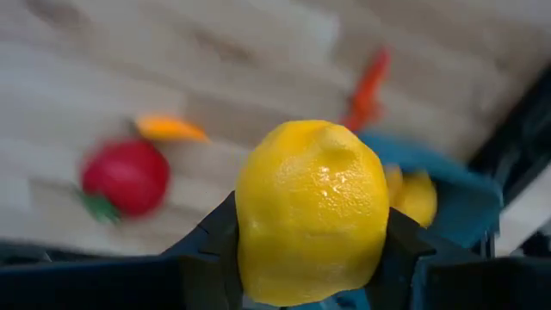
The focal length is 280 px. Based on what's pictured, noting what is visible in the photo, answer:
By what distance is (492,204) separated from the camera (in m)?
0.244

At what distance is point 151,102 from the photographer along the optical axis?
0.768 feet

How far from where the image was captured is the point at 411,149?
250mm

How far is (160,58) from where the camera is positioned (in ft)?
0.710

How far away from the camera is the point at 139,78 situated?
22.3 centimetres

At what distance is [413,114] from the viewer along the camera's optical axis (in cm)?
26.9

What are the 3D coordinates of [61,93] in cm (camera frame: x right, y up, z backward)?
(-17.5, 5.0, -22.2)

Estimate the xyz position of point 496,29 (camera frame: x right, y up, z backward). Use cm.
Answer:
(18.3, 10.7, -23.4)

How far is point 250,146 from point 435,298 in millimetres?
225

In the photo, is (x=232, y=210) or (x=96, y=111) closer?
(x=232, y=210)

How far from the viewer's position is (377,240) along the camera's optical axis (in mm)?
73

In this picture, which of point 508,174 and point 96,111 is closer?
point 96,111

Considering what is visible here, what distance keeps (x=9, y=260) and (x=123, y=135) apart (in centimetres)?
18.6

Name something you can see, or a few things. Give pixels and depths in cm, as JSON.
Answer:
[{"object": "lemon", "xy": [312, 211], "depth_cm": 7.1}]

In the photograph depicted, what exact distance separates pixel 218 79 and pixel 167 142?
7.6 centimetres

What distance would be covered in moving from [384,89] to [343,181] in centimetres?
20.6

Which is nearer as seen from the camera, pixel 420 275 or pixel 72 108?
pixel 420 275

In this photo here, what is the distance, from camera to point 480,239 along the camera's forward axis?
259 millimetres
